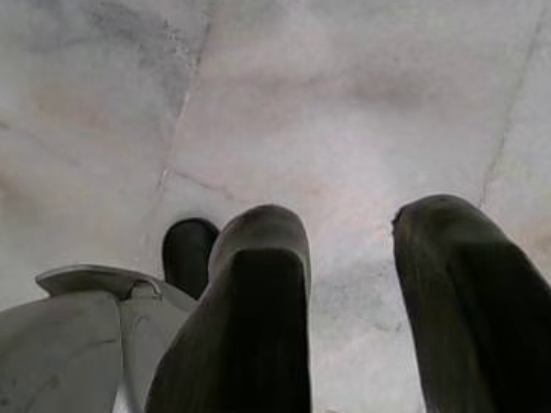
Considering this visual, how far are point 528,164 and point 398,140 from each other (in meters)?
0.140

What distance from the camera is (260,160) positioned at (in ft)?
2.121

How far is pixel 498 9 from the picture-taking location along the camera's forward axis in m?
0.639

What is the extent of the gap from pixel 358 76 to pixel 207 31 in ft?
0.552

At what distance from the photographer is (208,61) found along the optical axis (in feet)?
2.105

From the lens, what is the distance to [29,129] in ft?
2.131

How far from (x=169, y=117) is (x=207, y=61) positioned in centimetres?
7.2

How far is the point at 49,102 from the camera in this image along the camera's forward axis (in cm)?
64.7

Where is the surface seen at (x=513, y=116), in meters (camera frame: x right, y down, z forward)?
(0.251, -0.095, 0.646)

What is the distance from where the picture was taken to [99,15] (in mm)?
641

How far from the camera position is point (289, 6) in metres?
0.639

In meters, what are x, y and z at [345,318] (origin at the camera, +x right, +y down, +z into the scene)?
(0.073, 0.117, 0.656)

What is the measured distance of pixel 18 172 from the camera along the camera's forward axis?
653mm

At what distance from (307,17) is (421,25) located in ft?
0.396

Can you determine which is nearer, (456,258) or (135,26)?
(456,258)

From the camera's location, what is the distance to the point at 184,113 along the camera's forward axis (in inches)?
25.37

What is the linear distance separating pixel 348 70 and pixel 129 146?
0.246 m

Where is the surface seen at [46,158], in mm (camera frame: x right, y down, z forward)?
(-247, -51, 651)

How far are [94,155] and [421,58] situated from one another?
0.362m

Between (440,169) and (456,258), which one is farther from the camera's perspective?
(440,169)
